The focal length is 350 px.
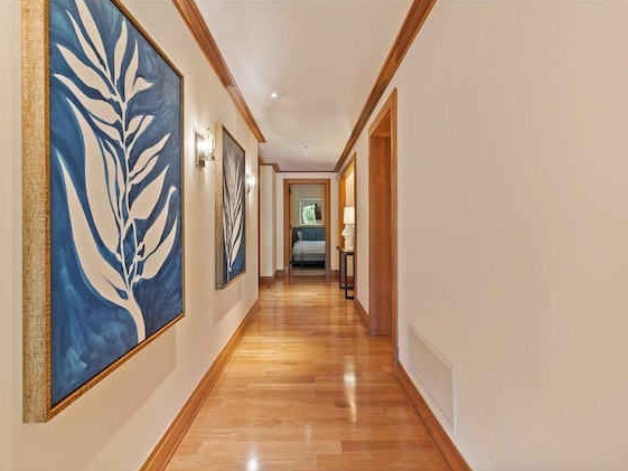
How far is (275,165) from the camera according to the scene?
24.4 ft

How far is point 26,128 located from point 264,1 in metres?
1.69

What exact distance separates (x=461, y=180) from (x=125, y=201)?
4.78 feet

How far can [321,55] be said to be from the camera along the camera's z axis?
2773 mm

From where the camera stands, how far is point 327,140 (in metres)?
5.44

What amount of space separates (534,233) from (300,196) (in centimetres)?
1062

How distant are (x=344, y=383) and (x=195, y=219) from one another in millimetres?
1668

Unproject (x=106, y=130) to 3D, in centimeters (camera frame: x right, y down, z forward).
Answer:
(-73, -37, 123)

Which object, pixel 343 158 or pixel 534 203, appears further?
pixel 343 158

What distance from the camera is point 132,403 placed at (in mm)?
1470

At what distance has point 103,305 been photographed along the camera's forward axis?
1207 mm

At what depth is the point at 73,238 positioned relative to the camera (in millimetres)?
1051

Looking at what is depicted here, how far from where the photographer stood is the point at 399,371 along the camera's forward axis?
2754 millimetres

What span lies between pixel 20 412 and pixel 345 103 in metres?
3.68

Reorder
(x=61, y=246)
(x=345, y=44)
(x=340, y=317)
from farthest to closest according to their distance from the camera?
(x=340, y=317), (x=345, y=44), (x=61, y=246)

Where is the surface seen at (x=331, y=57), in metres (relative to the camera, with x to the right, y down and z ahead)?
(0.14, -1.42, 2.81)

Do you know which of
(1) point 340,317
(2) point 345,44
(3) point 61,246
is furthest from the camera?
(1) point 340,317

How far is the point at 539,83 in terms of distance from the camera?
109cm

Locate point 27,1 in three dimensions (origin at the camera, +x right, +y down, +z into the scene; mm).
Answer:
(-743, -606, 898)

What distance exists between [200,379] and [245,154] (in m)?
2.60

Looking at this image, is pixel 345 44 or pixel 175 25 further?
pixel 345 44

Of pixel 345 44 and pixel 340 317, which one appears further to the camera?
pixel 340 317

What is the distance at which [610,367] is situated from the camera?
85 cm
